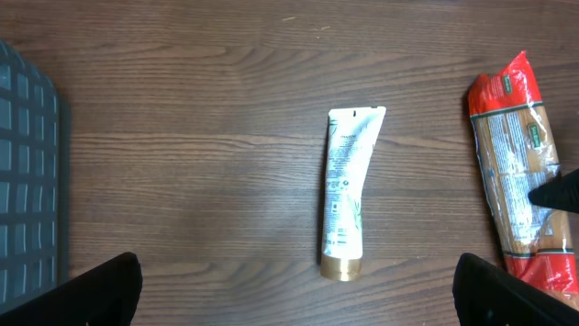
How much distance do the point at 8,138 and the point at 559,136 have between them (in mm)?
668

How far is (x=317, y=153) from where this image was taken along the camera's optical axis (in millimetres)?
397

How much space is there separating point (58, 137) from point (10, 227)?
129 mm

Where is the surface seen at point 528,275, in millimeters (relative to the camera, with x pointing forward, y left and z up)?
(354, -291, -136)

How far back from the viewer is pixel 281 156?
0.393 meters

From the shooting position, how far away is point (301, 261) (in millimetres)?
378

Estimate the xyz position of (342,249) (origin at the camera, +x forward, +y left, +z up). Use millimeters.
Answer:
(336, -60, -98)

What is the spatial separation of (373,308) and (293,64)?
33.8 centimetres

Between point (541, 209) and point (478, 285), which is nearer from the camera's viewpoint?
point (478, 285)

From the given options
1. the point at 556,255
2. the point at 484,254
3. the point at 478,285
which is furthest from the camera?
the point at 484,254

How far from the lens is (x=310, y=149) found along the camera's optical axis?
39.7cm

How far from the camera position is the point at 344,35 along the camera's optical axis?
16.59 inches

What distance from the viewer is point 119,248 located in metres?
0.365

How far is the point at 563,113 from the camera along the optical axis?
432mm

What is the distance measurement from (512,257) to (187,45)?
50.4cm

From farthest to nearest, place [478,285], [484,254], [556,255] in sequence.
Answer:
[484,254] > [556,255] > [478,285]

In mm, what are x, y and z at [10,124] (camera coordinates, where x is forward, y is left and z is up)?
(274, 256, 35)

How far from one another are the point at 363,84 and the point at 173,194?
29.3 cm

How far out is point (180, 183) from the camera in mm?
379

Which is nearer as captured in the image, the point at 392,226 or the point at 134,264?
the point at 134,264

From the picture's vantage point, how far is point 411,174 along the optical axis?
1.321 feet

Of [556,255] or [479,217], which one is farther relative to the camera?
[479,217]

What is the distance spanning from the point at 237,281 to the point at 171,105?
9.49 inches
